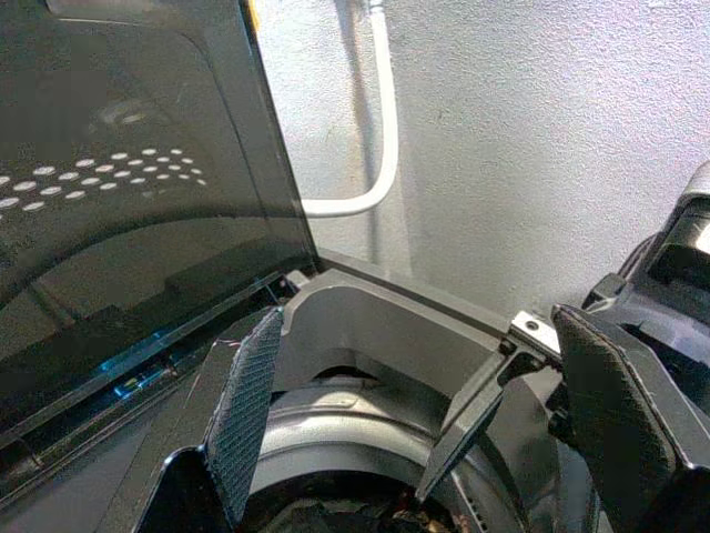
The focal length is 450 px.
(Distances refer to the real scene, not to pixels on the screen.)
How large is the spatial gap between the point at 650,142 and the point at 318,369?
46.8cm

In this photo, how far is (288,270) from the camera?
1.335 feet

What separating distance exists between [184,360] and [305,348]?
0.105m

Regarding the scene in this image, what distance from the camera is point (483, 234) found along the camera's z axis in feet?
2.315

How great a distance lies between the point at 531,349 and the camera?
0.689 feet

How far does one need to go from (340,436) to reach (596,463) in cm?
39.0

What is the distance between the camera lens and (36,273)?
0.275 m

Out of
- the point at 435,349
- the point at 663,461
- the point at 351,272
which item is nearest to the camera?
the point at 663,461

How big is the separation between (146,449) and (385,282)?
12.77 inches

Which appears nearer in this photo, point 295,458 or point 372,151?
point 295,458

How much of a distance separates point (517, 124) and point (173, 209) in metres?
0.476

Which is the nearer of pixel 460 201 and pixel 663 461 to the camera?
pixel 663 461

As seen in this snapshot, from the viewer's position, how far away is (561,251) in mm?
634

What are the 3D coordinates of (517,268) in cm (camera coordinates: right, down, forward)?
(25.4, 1.3, 68.9)

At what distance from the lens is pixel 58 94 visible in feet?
0.849

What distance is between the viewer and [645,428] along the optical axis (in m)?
0.070

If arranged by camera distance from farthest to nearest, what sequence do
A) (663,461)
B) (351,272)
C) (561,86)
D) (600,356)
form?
1. (561,86)
2. (351,272)
3. (600,356)
4. (663,461)

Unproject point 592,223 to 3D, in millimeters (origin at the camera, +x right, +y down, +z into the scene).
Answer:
(322, -49, 594)

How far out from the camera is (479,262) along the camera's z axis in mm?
729

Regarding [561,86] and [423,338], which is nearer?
[423,338]

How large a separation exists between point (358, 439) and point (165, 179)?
0.302 meters

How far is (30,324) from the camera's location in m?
0.279

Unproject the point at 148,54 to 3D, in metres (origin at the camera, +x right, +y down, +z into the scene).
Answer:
(-0.136, -0.134, 0.291)
